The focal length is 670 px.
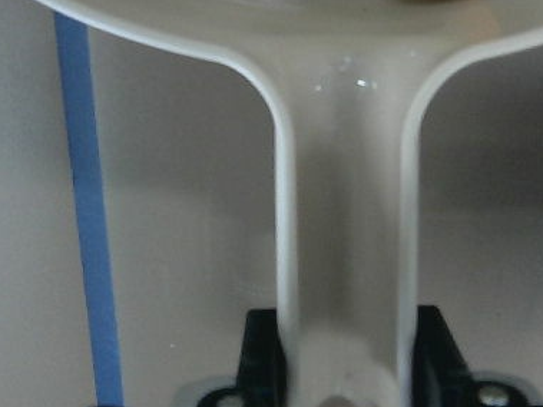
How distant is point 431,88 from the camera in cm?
14.1

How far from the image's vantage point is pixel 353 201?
15.1cm

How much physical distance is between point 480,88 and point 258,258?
0.086 metres

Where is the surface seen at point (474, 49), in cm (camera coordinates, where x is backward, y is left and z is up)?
(-14.2, -4.4, 3.3)

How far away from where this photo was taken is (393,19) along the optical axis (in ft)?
0.570

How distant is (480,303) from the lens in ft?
0.702

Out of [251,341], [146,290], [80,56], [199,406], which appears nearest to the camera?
[199,406]

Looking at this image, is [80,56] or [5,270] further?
[5,270]

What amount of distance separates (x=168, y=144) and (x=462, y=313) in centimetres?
10.8

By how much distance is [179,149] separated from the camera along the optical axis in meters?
0.205

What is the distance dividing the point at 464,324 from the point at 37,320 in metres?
0.140

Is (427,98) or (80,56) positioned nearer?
(427,98)

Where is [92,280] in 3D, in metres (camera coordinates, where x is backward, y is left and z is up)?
(-0.221, 0.058, -0.025)

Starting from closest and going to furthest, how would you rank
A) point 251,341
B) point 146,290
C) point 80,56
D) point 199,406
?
point 199,406, point 251,341, point 80,56, point 146,290

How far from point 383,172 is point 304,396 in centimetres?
5.3

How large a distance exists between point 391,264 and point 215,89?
8.2 centimetres

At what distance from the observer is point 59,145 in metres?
0.207

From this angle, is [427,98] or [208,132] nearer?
[427,98]

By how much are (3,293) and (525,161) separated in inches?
6.74

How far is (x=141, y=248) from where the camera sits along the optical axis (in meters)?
0.216

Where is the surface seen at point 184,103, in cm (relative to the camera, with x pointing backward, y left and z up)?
(-20.0, 2.6, 3.0)

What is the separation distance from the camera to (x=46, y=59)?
0.199 metres

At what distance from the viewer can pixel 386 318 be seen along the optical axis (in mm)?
149
